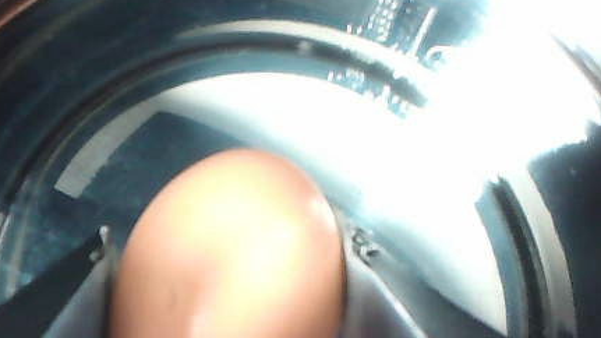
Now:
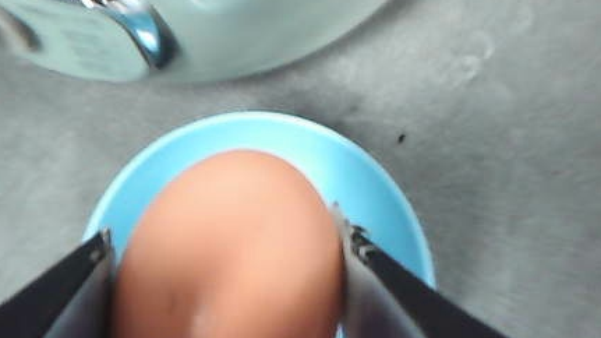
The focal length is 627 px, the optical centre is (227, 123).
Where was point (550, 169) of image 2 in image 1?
out of view
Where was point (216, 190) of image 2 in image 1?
moved
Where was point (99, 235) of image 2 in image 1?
on the gripper
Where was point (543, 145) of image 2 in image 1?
out of view
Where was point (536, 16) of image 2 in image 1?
out of view
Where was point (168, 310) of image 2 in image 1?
moved
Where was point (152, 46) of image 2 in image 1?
out of view
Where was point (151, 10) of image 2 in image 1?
out of view
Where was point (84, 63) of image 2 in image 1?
out of view
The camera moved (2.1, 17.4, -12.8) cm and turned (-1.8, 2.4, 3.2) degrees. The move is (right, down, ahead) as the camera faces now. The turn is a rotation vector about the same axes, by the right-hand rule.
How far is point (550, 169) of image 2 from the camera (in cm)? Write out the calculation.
Match in image 1: out of view, so can't triangulate
Depth ≈ 26.9 cm
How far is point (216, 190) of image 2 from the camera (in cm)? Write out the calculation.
Match in image 1: it moved, so can't triangulate
Depth ≈ 11.5 cm
